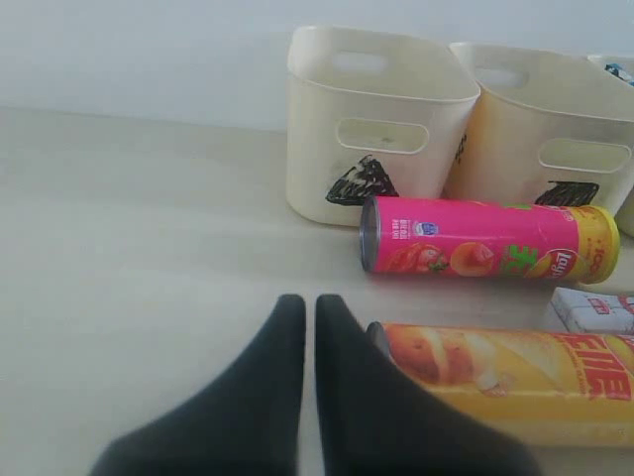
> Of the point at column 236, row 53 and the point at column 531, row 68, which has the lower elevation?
point at column 236, row 53
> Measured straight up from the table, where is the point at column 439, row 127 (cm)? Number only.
12.1
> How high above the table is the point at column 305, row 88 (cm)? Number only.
13.9
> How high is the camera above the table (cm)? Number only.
26.9
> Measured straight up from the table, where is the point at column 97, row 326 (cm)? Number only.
0.0
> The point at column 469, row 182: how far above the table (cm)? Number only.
5.6
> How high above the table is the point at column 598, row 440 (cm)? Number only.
2.9
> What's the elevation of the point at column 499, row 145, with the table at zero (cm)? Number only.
10.6
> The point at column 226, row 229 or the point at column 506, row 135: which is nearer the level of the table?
point at column 226, row 229
